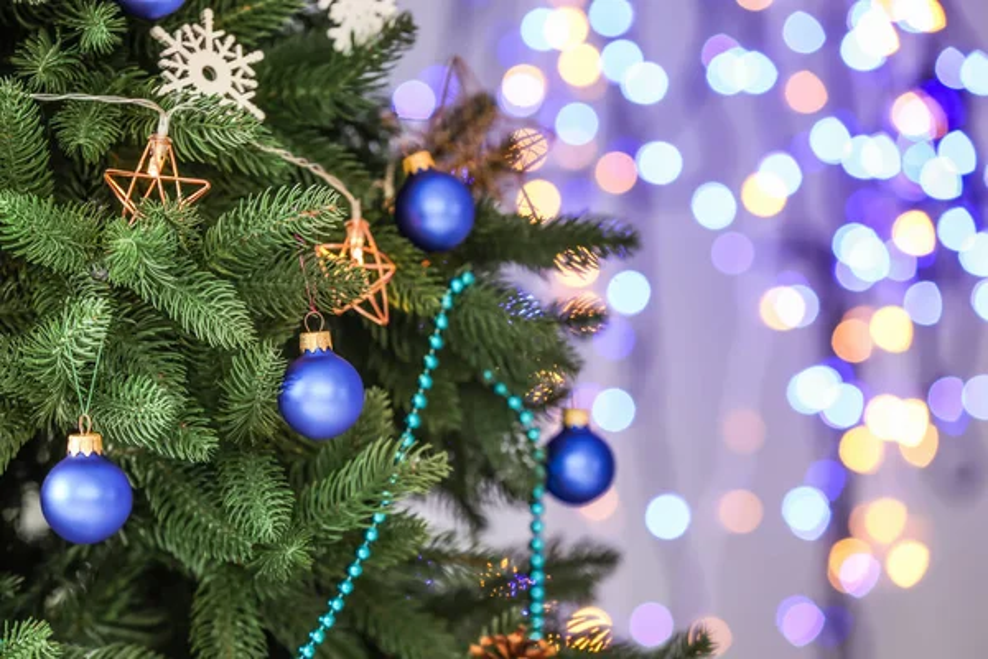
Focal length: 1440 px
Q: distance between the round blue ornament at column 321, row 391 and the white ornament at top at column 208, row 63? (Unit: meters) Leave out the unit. 0.236
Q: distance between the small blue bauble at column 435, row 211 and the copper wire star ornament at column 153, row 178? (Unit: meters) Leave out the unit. 0.258
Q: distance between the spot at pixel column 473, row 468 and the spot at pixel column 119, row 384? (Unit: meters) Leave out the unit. 0.478
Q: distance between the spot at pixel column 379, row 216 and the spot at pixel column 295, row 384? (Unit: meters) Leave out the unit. 0.245
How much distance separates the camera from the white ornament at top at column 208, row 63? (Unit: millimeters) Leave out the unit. 959
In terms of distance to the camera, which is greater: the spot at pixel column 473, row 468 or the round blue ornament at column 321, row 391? spot at pixel column 473, row 468
